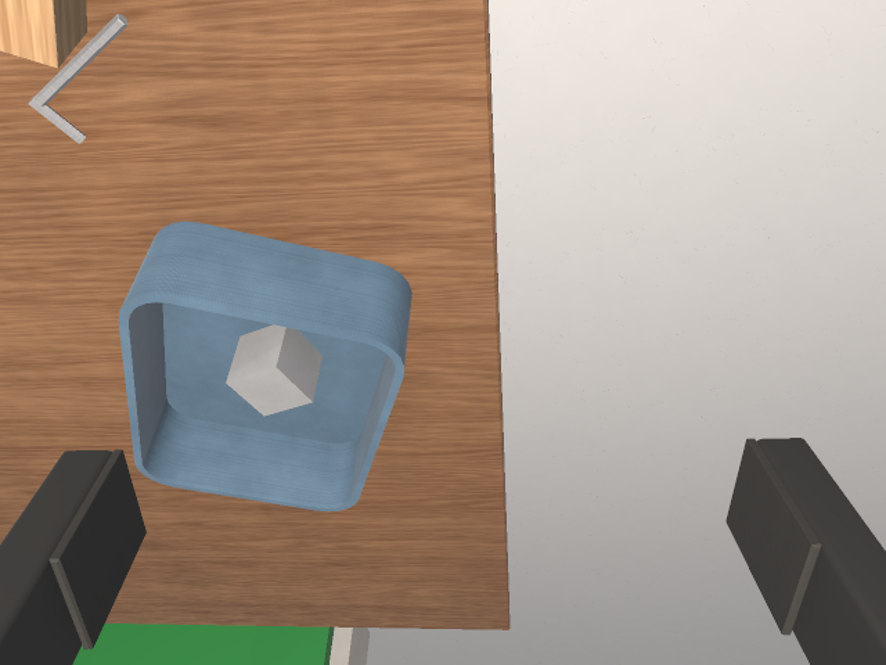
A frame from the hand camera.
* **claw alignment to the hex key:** left: 7.3 inches and up: 0.6 inches
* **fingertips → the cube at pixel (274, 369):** 15.0 inches
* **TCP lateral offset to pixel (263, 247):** left: 4.2 inches
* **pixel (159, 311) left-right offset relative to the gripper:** left: 7.5 inches
